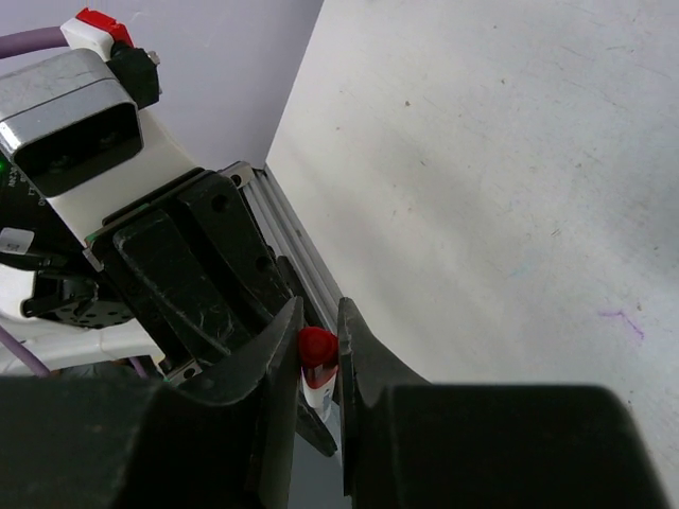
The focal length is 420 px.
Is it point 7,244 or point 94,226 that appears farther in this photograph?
point 7,244

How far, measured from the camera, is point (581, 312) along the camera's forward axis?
260 millimetres

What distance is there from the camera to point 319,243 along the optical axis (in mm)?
526

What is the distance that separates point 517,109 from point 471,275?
0.129m

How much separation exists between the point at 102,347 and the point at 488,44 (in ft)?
1.491

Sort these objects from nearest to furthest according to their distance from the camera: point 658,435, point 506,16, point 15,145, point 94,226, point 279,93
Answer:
point 15,145
point 94,226
point 658,435
point 506,16
point 279,93

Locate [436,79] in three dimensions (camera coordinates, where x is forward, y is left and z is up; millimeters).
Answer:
(373, -87, 164)

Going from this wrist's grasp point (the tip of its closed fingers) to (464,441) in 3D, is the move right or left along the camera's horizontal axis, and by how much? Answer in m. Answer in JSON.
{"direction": "right", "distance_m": 0.016}

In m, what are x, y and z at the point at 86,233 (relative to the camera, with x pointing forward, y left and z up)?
(0.171, 0.105, 0.011)

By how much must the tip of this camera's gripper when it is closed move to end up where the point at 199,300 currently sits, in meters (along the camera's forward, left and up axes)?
(0.019, 0.050, 0.000)

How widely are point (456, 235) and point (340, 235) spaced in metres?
0.172

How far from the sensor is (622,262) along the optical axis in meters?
0.243

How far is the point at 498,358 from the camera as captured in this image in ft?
1.010

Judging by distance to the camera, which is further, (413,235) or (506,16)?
(413,235)

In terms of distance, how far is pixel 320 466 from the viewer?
0.495 m

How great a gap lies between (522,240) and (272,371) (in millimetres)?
261

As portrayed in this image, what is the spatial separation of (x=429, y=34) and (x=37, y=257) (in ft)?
1.185

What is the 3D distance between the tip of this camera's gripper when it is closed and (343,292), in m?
0.329

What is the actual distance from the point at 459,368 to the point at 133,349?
324 millimetres

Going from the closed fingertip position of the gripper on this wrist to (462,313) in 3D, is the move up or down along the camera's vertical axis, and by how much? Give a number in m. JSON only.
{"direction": "down", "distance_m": 0.026}

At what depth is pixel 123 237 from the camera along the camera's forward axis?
156mm

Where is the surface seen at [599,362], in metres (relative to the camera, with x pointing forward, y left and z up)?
(0.250, -0.158, -0.062)

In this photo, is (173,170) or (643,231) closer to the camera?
(173,170)

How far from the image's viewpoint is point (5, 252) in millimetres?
204

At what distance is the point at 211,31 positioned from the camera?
57.1 cm

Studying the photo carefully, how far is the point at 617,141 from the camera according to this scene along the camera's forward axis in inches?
9.77

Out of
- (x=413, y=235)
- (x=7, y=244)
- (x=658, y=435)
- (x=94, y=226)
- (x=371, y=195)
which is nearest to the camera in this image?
(x=94, y=226)
